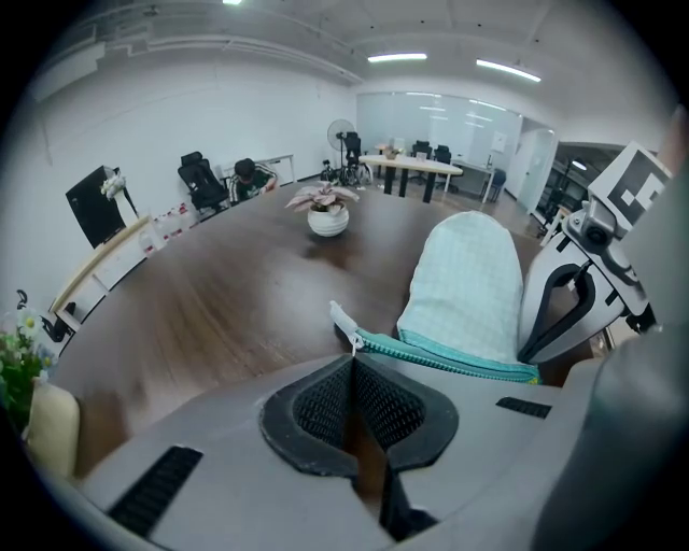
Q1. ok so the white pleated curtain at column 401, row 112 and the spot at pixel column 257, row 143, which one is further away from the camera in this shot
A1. No white pleated curtain in this image.

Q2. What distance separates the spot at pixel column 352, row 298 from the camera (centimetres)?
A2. 16.1

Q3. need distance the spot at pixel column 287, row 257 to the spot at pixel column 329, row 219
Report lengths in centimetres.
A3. 7.9

